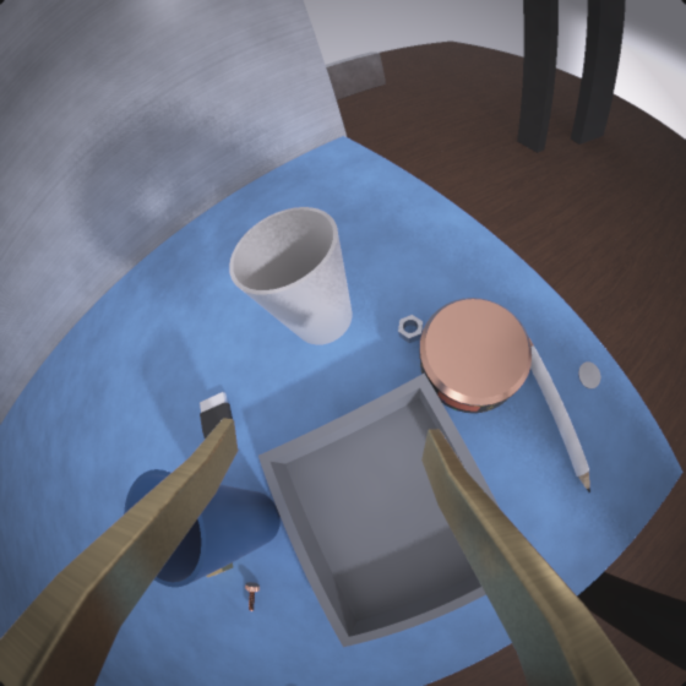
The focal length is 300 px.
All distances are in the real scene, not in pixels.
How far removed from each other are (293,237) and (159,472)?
0.636 feet

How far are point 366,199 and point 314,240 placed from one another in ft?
0.513

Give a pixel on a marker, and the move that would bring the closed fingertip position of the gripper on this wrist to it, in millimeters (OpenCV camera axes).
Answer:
(560, 418), offset (169, 20, 76)

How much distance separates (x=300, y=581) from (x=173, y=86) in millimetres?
579

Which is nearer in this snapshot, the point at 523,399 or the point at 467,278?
the point at 523,399

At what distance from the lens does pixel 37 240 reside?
283 mm

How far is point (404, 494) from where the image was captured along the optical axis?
7.67 inches

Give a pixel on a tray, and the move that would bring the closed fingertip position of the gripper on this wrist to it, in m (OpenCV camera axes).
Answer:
(374,516), offset (0.028, 0.090, 0.089)

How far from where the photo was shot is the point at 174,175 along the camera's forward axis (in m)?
0.366

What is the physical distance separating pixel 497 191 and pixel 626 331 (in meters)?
0.853

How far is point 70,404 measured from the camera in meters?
0.333

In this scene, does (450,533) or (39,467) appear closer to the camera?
(450,533)

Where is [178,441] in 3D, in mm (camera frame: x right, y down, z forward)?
(-166, 99, 260)

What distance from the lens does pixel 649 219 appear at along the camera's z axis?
0.898 m

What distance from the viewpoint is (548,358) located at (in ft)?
0.691

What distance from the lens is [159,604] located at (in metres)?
0.183

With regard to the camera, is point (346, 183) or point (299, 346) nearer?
point (299, 346)

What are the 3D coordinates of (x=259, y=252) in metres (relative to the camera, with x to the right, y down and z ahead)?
(-0.066, -0.071, 0.224)

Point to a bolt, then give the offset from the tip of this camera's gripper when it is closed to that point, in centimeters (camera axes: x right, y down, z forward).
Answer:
(251, 595), offset (-6.9, 16.9, 7.1)

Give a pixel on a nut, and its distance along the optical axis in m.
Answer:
(410, 322), 0.251 m

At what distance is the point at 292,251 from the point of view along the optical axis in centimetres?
24.2

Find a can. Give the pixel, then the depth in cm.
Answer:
(474, 354), 19.5 cm

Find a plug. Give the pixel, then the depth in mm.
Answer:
(213,412), 254 mm
